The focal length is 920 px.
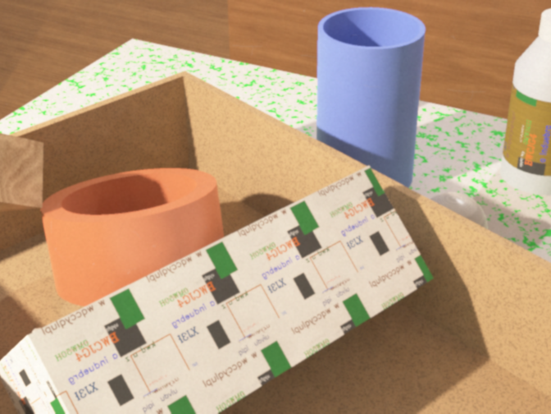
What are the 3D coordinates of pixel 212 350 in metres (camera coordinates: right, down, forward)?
(-0.027, 0.062, 0.399)

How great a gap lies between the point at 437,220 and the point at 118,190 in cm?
19.3

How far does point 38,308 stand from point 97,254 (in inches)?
2.95

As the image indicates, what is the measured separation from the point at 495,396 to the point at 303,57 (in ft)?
1.994

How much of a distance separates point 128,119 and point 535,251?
0.271 metres

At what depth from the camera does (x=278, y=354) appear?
0.413m

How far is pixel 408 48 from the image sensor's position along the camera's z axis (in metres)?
0.568

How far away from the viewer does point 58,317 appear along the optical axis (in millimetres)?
520

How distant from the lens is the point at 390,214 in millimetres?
468

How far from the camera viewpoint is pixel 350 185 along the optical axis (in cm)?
46.3

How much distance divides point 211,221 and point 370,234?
93mm

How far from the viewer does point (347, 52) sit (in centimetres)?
56.8

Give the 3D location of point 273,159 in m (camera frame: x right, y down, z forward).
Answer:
(-0.001, -0.029, 0.571)

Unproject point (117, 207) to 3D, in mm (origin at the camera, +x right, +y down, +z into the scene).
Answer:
(-95, 0, 555)

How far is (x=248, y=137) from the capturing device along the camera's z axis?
583 mm

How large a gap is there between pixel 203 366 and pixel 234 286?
4.0 cm

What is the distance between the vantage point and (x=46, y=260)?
1.852 ft

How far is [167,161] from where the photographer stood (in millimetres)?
637
